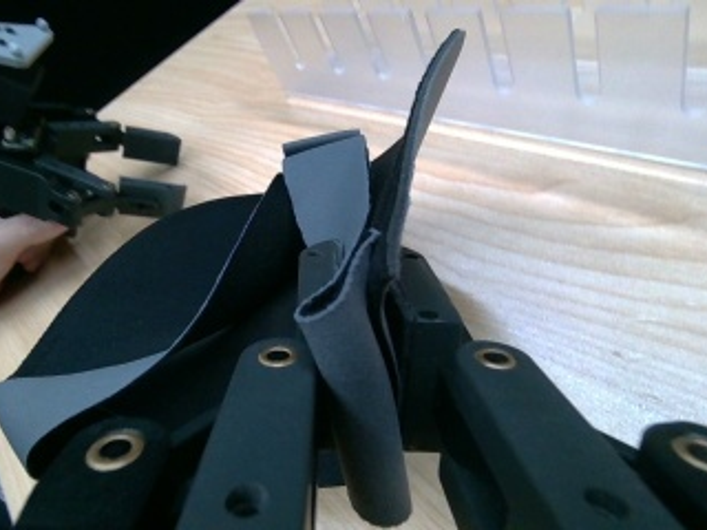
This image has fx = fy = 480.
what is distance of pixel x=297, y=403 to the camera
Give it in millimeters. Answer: 65
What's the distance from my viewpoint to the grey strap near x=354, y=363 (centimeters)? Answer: 7.3
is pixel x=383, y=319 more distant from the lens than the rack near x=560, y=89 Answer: No.
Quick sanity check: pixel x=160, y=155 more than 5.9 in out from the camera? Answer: Yes.
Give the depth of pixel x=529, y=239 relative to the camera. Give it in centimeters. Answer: 21.0
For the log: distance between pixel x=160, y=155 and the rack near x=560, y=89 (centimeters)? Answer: 27.3
